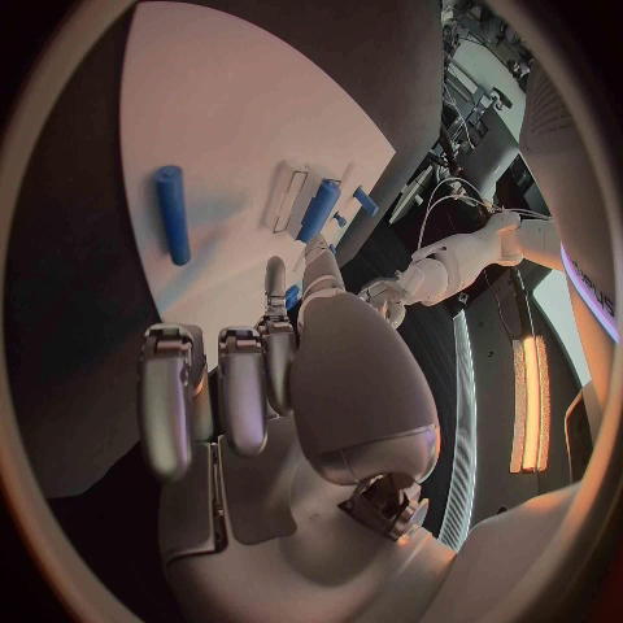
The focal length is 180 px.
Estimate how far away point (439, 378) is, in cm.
150.8
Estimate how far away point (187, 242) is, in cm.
8.7
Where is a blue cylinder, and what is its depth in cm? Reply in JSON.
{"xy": [327, 195], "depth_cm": 15.1}
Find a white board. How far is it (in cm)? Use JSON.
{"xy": [236, 146], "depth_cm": 8.3}
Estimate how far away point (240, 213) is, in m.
0.125
